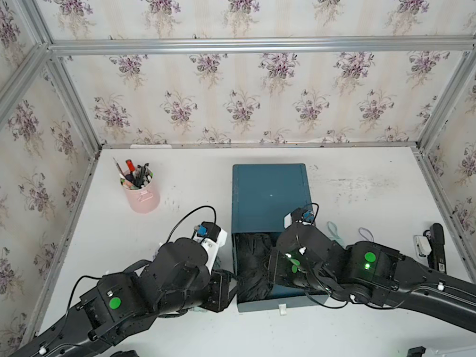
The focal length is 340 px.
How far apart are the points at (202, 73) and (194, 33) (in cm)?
12.9
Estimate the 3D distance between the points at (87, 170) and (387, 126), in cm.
107.4
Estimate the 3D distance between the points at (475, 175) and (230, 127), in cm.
78.2
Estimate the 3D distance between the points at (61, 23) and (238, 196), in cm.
67.4
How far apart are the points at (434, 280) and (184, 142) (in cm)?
96.7
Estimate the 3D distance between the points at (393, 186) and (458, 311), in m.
0.721
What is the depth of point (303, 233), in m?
0.517
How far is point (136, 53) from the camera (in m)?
1.009
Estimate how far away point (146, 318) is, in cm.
47.3
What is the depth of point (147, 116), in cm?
117.9
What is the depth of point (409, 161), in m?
1.203
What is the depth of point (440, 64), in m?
1.041
